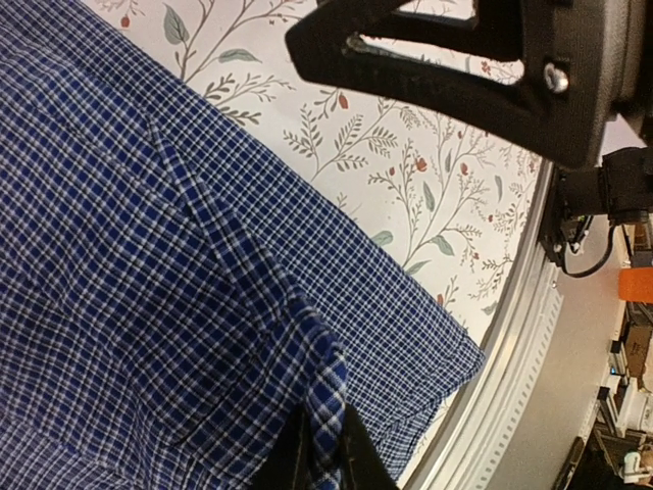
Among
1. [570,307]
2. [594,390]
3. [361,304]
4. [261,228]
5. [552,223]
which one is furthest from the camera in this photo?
[594,390]

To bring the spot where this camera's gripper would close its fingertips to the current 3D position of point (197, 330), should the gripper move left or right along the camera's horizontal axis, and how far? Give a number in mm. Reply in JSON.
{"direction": "left", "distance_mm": 45}

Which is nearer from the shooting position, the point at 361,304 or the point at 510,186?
the point at 361,304

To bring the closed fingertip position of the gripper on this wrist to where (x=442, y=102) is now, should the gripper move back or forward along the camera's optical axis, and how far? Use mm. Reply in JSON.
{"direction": "back", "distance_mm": 18}

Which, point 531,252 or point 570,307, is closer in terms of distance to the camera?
point 531,252

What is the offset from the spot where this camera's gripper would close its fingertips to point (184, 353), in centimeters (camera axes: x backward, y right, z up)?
(-2.2, -5.1, 1.1)

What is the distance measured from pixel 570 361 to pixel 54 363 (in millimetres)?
593

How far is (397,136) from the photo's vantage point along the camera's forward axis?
0.817 feet

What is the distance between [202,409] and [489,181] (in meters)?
0.31

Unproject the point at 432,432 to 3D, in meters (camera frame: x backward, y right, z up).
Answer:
(-0.260, 0.094, -0.166)

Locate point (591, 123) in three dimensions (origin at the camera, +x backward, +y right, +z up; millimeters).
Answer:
(-58, 59, 26)

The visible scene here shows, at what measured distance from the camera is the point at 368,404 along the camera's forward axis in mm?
216

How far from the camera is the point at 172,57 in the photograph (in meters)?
0.17

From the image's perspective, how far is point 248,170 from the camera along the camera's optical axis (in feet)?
0.58

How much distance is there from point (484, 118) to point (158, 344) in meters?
0.13

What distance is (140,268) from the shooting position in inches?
4.66

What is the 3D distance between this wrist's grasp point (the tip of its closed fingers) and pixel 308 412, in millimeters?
17

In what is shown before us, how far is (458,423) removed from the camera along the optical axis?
27.7 cm

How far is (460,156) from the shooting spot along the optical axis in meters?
0.29

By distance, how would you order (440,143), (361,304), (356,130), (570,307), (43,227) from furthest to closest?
1. (570,307)
2. (440,143)
3. (356,130)
4. (361,304)
5. (43,227)

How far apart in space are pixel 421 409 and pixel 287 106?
234 millimetres

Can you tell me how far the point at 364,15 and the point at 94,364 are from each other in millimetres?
155

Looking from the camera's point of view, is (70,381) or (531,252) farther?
(531,252)

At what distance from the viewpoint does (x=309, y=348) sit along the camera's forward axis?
0.09m

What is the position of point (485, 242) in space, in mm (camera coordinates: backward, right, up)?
(-298, 150, -2)

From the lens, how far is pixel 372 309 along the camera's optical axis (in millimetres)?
214

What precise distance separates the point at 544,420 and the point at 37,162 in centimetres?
57.3
